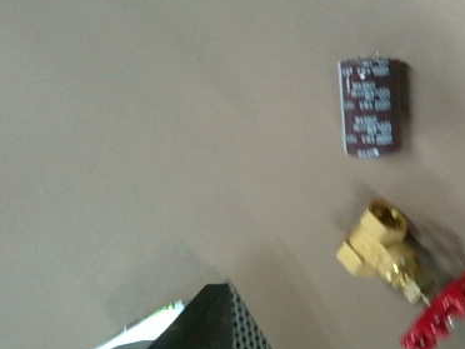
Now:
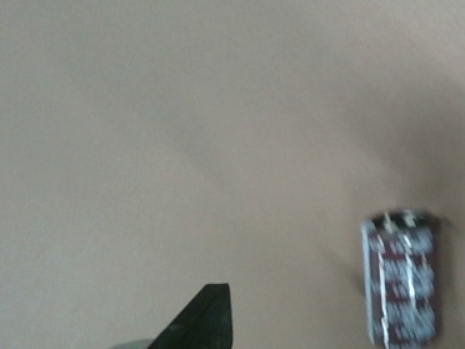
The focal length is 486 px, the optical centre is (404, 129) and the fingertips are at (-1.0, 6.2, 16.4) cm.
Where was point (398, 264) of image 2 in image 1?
[363, 85]
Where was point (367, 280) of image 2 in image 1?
[341, 104]
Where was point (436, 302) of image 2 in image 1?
[392, 116]
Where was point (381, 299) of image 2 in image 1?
[351, 115]
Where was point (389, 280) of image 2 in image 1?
[356, 97]
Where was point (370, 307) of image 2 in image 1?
[343, 122]
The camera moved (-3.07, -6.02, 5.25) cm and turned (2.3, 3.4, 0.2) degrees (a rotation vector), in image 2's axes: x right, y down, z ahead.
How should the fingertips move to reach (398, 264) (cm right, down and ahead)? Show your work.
Match in image 1: (363, 85)
Lens distortion: small
With the camera's turn undone = (363, 85) rotated by (-2.3, -3.4, -0.2) degrees = (334, 105)
Parallax in y = 105 − 264 = -159 px
Pixels from centre = 105 − 129 = -24 px
Depth = (focal length × move down − pixels from centre × move ahead) ÷ parallax = (486 × (-6.02) − (-24) × 5.25) ÷ (-159) = (-2925.72 − (-126)) ÷ (-159) = -2799.72 ÷ (-159) = 17.6 cm
Right of the camera = (x − centre x) × depth ÷ focal length = (398 − 404) × 17.6 ÷ 486 = -0.2 cm
Down from the camera = (y − centre y) × depth ÷ focal length = (264 − 129) × 17.6 ÷ 486 = 4.9 cm
From the fingertips = (right, down, depth) − fingertips = (-0.2, 4.9, 17.6) − (-1.0, 6.2, 16.4) = (0.8, -1.3, 1.2) cm
Would the fingertips close on that exact spot? maybe
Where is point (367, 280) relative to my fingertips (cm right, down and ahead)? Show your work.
Match in image 1: (341, 104)
Lens distortion: small
With the camera's turn undone = (341, 104) rotated by (-2.3, -3.4, -0.2) degrees = (311, 124)
Parallax in y = 124 − 280 = -156 px
Pixels from centre = 124 − 129 = -5 px
Depth = (focal length × move down − pixels from centre × move ahead) ÷ parallax = (486 × (-6.02) − (-5) × 5.25) ÷ (-156) = (-2925.72 − (-26.25)) ÷ (-156) = -2899.47 ÷ (-156) = 18.6 cm
Right of the camera = (x − centre x) × depth ÷ focal length = (367 − 404) × 18.6 ÷ 486 = -1.4 cm
Down from the camera = (y − centre y) × depth ÷ focal length = (280 − 129) × 18.6 ÷ 486 = 5.8 cm
From the fingertips = (right, down, depth) − fingertips = (-1.4, 5.8, 18.6) − (-1.0, 6.2, 16.4) = (-0.4, -0.4, 2.2) cm
Would the fingertips close on that exact spot? no
